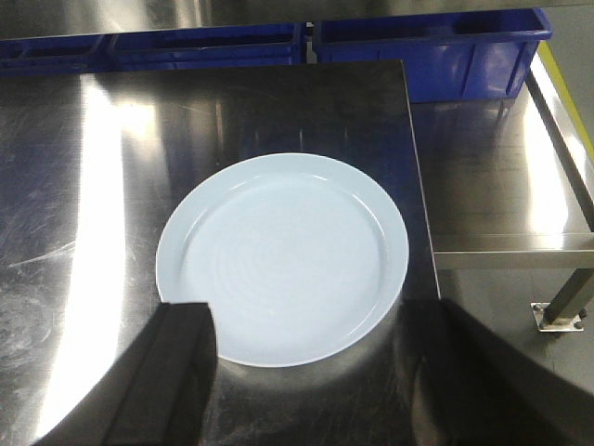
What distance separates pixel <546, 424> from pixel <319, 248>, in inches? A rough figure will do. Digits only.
11

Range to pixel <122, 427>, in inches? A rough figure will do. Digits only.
3

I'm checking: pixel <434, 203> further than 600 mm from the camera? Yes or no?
yes

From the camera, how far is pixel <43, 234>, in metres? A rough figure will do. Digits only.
0.39

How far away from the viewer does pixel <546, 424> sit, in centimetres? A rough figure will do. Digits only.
7

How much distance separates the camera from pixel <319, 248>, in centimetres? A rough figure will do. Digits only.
35

